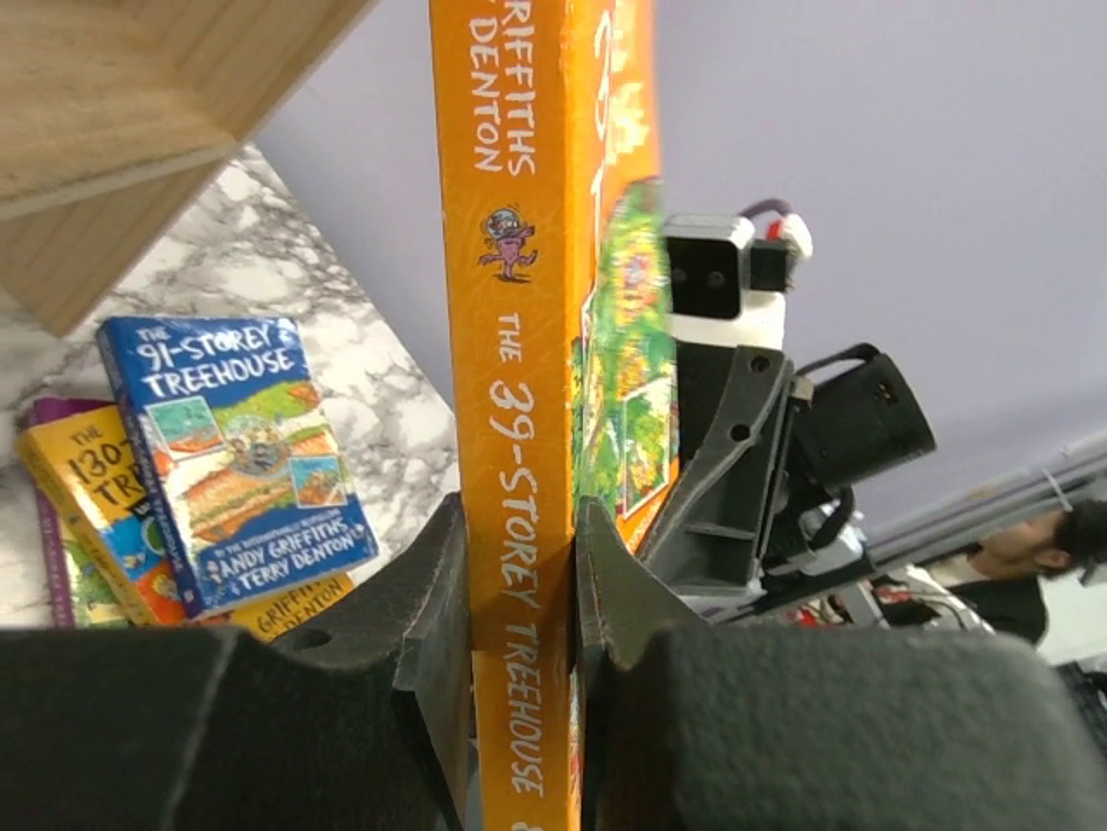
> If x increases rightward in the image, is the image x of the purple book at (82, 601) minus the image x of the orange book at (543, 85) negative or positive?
Negative.
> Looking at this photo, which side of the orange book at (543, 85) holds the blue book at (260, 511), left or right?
Left.
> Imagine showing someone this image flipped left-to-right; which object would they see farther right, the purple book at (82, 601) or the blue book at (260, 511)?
The purple book.
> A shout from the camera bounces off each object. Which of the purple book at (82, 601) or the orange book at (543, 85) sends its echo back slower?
The purple book.
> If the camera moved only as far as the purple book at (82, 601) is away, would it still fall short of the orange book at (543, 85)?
No.
